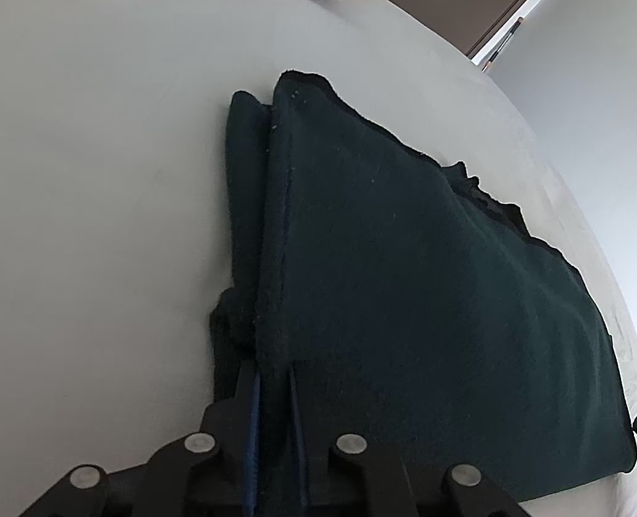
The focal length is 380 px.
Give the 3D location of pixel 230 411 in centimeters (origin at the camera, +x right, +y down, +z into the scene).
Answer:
(-2.2, 3.9, 8.8)

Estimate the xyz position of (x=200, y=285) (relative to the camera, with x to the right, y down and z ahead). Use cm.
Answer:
(-4.7, 1.1, 14.4)

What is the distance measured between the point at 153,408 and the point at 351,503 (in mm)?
77

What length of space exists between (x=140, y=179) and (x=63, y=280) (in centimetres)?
6.3

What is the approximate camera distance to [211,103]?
0.703ft

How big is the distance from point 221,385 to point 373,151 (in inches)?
6.79

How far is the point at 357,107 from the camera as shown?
0.328m

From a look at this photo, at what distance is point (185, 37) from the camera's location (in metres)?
0.248

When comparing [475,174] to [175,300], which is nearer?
[175,300]

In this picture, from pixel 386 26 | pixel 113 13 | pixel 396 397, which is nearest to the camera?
pixel 396 397

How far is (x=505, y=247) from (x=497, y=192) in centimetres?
16.7

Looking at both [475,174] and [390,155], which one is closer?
[390,155]

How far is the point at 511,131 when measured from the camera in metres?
0.781

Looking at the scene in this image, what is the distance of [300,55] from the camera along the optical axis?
1.102 ft

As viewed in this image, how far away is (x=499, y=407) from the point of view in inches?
6.97

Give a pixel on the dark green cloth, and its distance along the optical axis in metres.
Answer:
[405, 290], 0.181 metres

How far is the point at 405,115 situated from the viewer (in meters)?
0.392

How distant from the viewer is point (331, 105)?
0.236 meters
